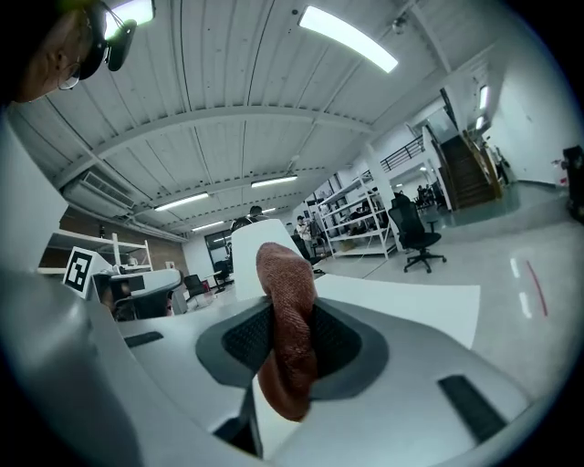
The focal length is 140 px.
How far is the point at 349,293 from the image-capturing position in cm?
55.3

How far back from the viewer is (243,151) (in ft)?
7.633

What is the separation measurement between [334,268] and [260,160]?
310.0 cm

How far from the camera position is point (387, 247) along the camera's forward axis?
2721 mm

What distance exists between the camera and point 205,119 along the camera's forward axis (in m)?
1.211

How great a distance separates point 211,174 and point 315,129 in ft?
7.656

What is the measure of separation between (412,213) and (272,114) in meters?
2.542

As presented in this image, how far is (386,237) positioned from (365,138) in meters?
2.297

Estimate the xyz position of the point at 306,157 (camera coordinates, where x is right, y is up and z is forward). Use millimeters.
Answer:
(331, 1811, 3187)

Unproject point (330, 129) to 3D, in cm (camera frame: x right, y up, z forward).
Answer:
(76.1, 200.9, 235.7)

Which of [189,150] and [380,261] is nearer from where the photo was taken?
[189,150]

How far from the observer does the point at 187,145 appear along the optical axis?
1628 millimetres

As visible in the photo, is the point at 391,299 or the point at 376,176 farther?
the point at 376,176

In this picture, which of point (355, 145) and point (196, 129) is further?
point (355, 145)

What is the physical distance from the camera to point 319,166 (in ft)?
12.759

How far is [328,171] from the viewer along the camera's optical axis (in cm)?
404.8

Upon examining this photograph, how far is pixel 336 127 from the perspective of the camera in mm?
2297

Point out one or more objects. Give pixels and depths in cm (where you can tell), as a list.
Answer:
- cloth (286, 319)
- lamp shade (250, 245): 30.6 cm
